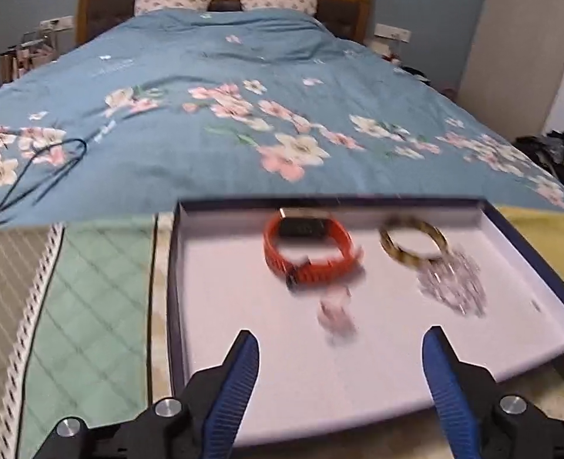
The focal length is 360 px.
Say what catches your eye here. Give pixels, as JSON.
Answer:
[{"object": "tortoiseshell bangle", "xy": [412, 240]}, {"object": "orange watch", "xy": [311, 249]}, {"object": "clear bead bracelet", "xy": [450, 285]}]

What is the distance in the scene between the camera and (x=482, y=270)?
28.4 centimetres

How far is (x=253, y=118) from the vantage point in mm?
635

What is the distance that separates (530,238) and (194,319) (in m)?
0.351

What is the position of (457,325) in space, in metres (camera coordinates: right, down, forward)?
(0.125, 0.069, 0.231)

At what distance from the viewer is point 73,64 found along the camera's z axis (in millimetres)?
1049

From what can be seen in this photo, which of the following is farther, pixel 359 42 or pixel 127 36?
pixel 359 42

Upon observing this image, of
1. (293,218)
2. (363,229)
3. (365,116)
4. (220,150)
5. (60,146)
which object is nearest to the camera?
(293,218)

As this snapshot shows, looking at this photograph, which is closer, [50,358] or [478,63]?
[50,358]

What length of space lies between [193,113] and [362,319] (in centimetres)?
49.1

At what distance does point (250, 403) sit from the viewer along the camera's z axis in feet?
0.581

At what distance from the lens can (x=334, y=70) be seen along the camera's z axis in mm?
1239

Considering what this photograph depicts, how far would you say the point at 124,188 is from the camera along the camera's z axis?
16.88 inches

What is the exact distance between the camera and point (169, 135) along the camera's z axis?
0.526 metres

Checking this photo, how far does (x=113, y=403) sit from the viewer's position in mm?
165

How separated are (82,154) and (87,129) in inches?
6.85

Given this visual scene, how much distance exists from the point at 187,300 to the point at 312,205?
12.7cm

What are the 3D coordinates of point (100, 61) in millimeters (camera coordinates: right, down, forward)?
(-655, -579, 1055)
